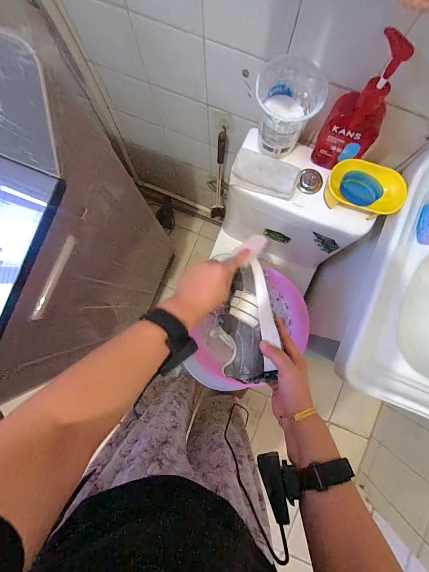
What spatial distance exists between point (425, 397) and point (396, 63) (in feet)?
1.870

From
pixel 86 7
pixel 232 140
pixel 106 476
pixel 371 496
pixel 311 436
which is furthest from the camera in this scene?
pixel 371 496

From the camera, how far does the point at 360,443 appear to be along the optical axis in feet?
4.033

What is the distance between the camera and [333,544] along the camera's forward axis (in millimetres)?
299

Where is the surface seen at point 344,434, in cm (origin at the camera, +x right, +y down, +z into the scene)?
(63.2, 72.0, 125.9)

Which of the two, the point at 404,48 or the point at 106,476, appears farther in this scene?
the point at 106,476

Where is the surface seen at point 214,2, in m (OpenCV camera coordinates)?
(0.000, -0.468, 0.427)

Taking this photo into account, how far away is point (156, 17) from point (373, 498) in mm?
1756

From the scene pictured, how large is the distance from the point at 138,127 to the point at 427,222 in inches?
34.63

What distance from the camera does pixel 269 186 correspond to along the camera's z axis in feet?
1.834

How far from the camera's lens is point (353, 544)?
291 mm

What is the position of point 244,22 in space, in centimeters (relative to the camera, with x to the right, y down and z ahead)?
(5.1, -44.6, 43.8)

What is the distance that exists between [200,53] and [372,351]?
0.690 m

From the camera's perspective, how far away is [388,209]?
1.745 feet

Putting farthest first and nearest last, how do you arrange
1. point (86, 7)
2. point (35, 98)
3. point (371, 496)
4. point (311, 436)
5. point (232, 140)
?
point (371, 496) > point (232, 140) > point (86, 7) > point (311, 436) > point (35, 98)

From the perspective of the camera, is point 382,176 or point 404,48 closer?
point 404,48

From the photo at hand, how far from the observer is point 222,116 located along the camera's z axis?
0.651m

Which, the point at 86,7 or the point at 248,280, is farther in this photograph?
the point at 86,7

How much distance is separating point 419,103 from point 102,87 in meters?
0.789

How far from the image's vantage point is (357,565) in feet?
0.921

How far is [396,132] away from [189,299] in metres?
0.541

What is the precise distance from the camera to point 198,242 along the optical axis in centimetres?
137.8

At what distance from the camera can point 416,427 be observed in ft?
3.338
